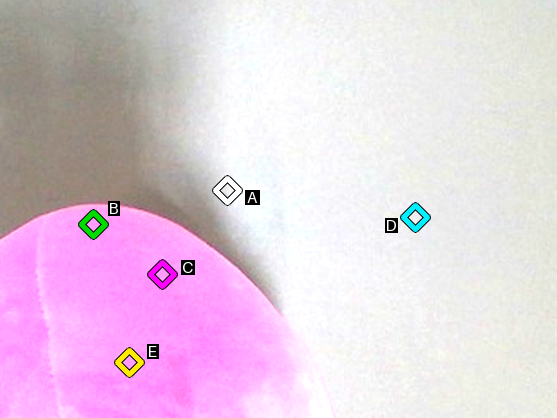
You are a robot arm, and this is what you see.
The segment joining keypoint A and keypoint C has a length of four inches.
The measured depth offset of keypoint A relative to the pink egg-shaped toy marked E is five inches.
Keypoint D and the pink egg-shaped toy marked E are seven inches apart.
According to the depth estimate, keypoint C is seven inches from the camera.
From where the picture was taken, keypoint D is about twelve inches away.
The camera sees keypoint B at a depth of eight inches.
